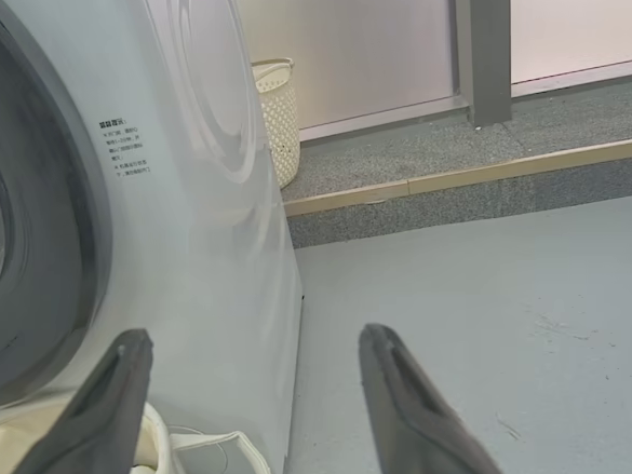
### Is the point at <325, 108> nearer the camera than the point at <330, 194> is? Write 1 for yes and 0 for no.
0

### Is the point at <484, 80> nearer the camera than the point at <300, 415> is? Write 1 for yes and 0 for no.
0

### Is the point at <92, 132> nearer the camera than the point at <378, 67> is? Write 1 for yes and 0 for no.
1

### the point at <320, 29> further than 3.1 feet from cam
Write 1 for yes and 0 for no.
1

### what is distance between the point at <378, 67> and the point at <92, 132>
Reply in plain English.
approx 3.7 feet

### Measure the point at <325, 108> to the point at <300, 415>, straight line. Reply in plain English.
My estimate is 3.1 feet.

### How far is the point at <320, 29> to the point at <484, 80>? Reply in plain English.
Roughly 1.4 feet in a straight line.

